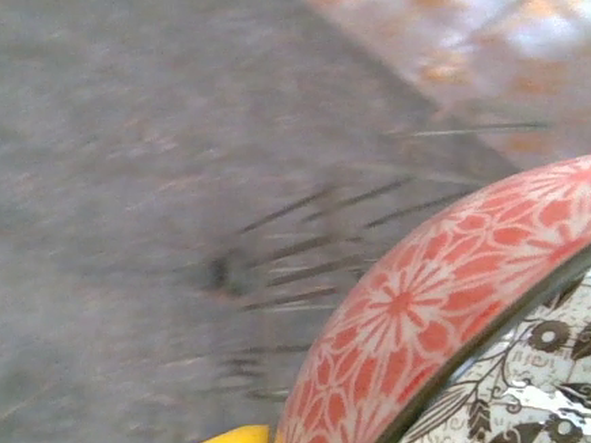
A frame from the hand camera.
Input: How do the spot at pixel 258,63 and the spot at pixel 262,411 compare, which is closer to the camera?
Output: the spot at pixel 262,411
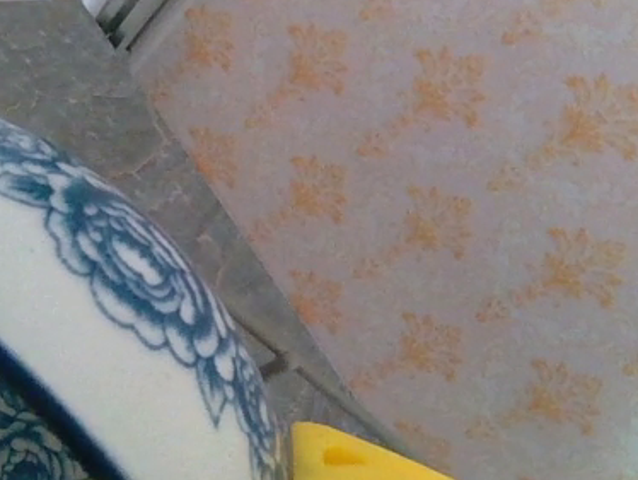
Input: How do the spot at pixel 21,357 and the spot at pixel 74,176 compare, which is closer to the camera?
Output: the spot at pixel 21,357
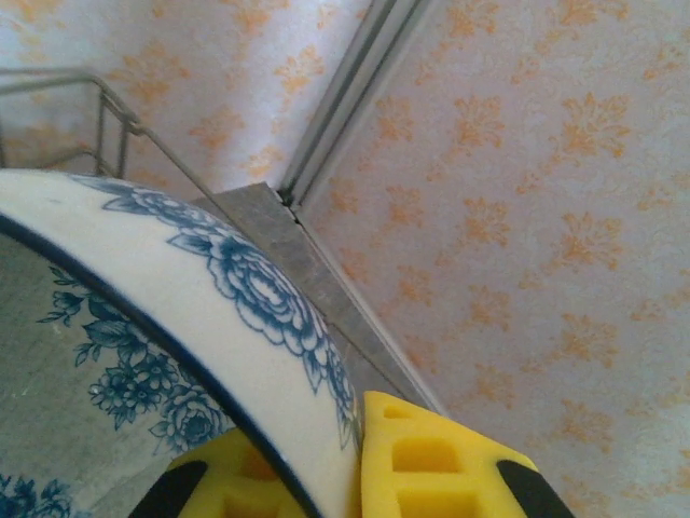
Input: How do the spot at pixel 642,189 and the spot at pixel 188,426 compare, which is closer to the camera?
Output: the spot at pixel 188,426
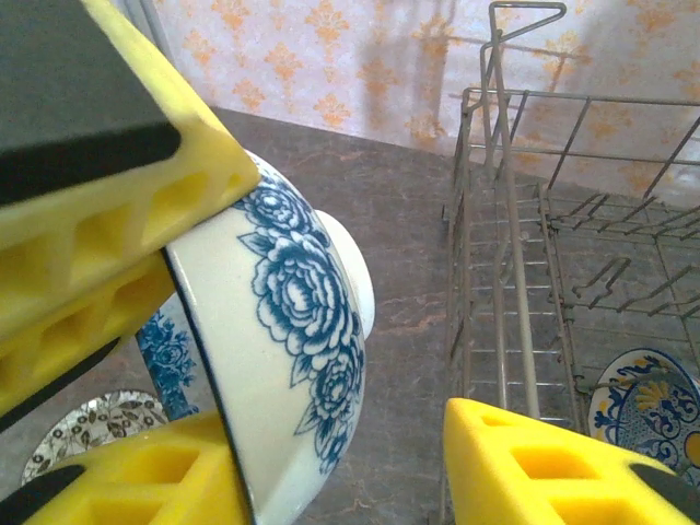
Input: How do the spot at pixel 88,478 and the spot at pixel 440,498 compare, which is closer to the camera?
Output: the spot at pixel 88,478
